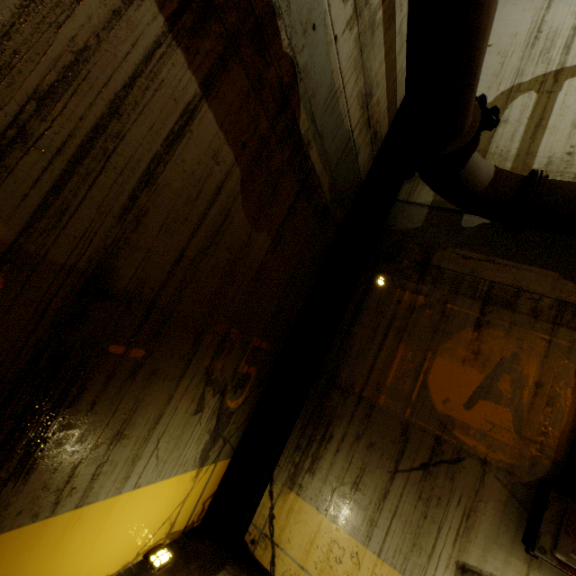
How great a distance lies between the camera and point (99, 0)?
1.14 meters

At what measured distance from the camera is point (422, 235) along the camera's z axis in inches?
152

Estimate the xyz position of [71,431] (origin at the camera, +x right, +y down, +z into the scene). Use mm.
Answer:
(-1232, 817, 1640)

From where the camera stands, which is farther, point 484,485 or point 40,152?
point 484,485

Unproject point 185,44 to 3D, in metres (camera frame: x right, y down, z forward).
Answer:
(-0.52, -1.25, 1.48)

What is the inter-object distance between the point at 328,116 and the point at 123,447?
10.8ft

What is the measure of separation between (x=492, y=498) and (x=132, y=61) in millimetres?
4281

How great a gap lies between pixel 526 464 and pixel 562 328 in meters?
1.42

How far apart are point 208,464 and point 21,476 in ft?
6.32

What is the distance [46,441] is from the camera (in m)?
1.54

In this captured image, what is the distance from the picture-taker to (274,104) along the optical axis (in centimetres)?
216

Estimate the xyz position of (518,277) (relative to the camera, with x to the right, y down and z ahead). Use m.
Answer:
(2.65, -0.12, 3.31)

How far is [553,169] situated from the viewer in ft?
11.7

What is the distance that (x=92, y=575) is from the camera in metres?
2.16

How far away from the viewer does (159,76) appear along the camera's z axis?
142 centimetres

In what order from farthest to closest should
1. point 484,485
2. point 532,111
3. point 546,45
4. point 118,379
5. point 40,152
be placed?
1. point 546,45
2. point 532,111
3. point 484,485
4. point 118,379
5. point 40,152

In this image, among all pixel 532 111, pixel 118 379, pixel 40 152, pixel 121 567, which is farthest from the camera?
pixel 532 111

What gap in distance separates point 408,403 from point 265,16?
3673 mm

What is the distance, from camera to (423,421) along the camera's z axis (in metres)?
3.15

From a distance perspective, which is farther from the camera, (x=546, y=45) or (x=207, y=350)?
(x=546, y=45)

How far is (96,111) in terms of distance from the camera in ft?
4.11

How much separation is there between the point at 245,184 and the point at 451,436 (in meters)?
3.21

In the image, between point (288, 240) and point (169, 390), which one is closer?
point (169, 390)
